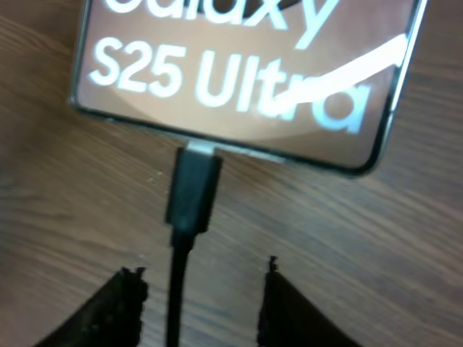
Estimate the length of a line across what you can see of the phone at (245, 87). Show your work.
Physical size: about 7.5 cm
Endpoints: (71, 87), (401, 87)
Size in pixels = 401 - 71 = 330 px
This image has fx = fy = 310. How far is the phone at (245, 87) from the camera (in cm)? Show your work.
Distance = focal length * physical size / size in pixels = 310 * 7.5 / 330 = 7.0 cm
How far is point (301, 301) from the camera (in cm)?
7.2
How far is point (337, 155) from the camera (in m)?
0.064
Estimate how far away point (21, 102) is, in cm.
35.6
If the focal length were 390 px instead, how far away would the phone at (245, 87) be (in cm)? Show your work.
Distance = focal length * physical size / size in pixels = 390 * 7.5 / 330 = 8.9 cm
